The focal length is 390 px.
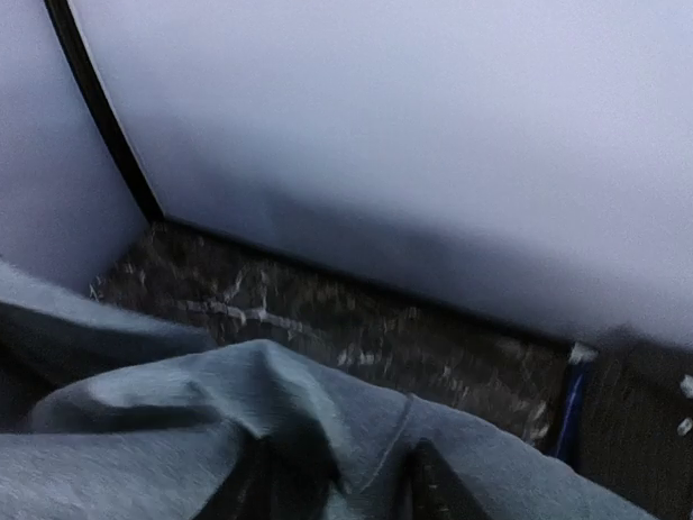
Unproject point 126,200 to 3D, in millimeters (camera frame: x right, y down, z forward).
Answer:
(-444, -121, 684)

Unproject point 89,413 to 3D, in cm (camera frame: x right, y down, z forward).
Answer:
(-7.5, 4.5, 8.8)

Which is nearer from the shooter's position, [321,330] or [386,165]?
[386,165]

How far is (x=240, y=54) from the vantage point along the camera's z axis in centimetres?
37.3

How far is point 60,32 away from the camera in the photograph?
43.4 cm

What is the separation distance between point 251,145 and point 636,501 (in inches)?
22.06

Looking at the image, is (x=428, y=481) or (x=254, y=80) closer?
(x=428, y=481)

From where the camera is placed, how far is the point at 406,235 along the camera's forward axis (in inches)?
17.71

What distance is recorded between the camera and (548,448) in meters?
0.317

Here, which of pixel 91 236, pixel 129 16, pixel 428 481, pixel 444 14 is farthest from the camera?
pixel 91 236

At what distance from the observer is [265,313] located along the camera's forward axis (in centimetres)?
51.3

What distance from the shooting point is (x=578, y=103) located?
0.249 meters

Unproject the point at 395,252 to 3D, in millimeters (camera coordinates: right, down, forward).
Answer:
(62, -10, 480)

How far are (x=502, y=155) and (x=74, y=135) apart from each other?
2.211ft

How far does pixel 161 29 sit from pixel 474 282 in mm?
510

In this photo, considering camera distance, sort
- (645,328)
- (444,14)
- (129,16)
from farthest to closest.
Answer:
(129,16) > (645,328) > (444,14)

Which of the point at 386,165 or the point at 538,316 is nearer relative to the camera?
the point at 386,165

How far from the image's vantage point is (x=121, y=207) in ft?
2.227

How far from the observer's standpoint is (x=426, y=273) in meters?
0.478

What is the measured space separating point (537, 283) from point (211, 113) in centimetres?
45.5

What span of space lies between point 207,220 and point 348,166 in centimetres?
36.3

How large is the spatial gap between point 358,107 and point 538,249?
0.233 metres

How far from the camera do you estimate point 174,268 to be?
0.602 meters
